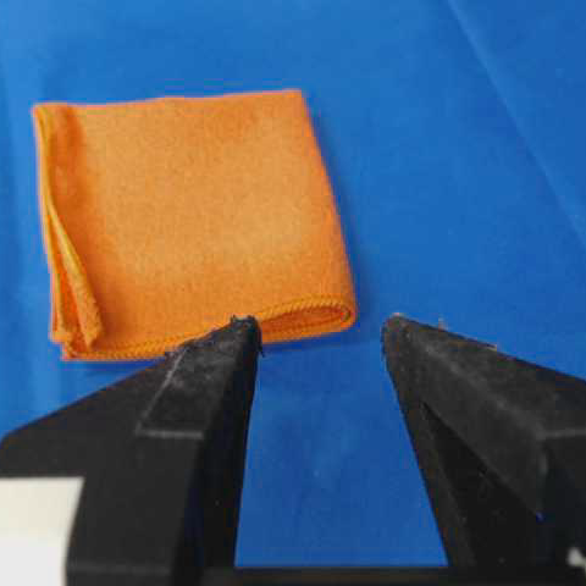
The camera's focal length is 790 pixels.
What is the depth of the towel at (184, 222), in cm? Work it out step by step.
Real span ~ 14.1 cm
Edges: (43, 234), (335, 210)
Span in pixels = sqrt((335 - 43)**2 + (234 - 210)**2) = 293 px
Distance = focal length * real span / span in pixels = 790 * 14.1 / 293 = 38.0 cm
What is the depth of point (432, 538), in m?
0.310
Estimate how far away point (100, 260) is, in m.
0.377
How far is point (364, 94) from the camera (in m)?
0.456
